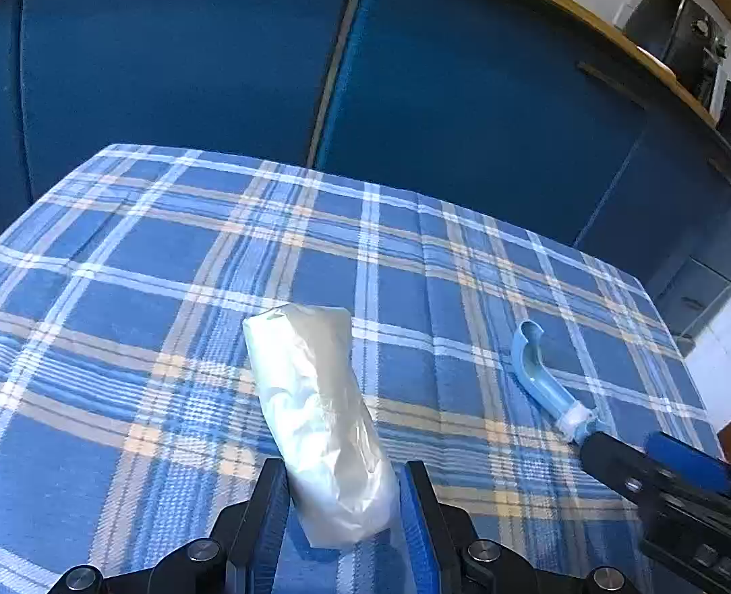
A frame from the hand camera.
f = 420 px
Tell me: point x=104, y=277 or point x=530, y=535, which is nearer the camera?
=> Point x=530, y=535
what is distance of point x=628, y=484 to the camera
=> ~12.4 centimeters
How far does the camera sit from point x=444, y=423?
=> ~18.1 centimeters
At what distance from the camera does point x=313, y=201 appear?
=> ~29.8 centimeters
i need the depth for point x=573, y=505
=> ~16.4 centimeters
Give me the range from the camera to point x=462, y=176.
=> ~54.5 centimeters
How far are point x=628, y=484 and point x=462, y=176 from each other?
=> ~48.3 centimeters
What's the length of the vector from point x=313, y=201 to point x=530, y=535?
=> ~25.1 centimeters
